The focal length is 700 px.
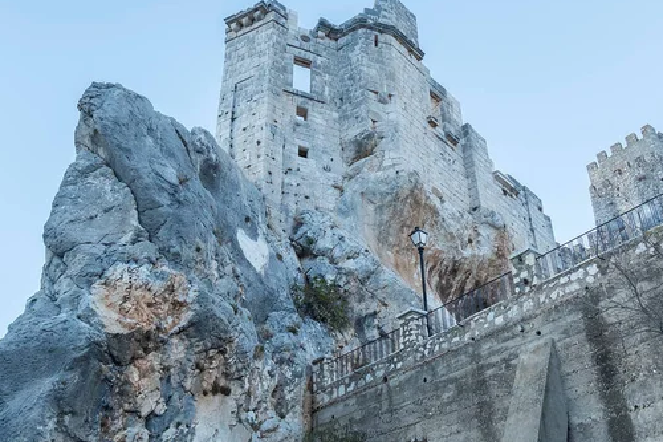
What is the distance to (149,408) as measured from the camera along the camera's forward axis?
11.6 m

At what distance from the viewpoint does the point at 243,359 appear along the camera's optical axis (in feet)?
43.3

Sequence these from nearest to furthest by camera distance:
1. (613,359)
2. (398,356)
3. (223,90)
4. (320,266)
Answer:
(613,359) → (398,356) → (320,266) → (223,90)

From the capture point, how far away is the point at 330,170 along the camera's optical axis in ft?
70.0

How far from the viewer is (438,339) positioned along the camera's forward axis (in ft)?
42.5

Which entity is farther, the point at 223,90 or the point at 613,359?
the point at 223,90

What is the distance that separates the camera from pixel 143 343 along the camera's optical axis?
11907 mm

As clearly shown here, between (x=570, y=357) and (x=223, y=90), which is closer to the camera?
(x=570, y=357)

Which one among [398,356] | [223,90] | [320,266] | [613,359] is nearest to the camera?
[613,359]

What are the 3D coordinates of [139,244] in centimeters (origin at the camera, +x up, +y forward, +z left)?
(-43, 1283, 346)

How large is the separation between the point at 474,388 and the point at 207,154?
8.13 meters

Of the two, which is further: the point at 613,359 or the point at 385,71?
the point at 385,71

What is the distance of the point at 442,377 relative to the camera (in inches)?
491

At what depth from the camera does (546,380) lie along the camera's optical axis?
10484mm

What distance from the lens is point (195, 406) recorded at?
1222cm

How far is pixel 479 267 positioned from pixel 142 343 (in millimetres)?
13054

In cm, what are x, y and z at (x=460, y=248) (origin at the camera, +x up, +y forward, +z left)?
(-86, 2164, -401)

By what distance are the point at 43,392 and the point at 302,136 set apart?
12726mm

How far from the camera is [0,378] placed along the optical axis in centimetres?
1073

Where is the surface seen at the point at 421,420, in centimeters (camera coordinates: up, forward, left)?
(-352, 1240, -158)

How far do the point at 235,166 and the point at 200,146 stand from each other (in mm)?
1529

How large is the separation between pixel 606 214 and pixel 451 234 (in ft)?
52.7

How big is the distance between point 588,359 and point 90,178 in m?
9.58
